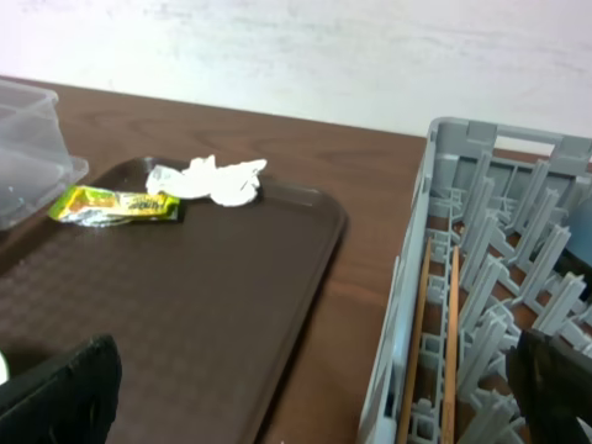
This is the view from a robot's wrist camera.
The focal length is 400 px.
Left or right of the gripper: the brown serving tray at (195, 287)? Left for the brown serving tray at (195, 287).
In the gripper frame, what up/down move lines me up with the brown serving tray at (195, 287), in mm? Go 137 mm down.
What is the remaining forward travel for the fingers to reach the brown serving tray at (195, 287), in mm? Still 234 mm.
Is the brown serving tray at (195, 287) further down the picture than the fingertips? No.
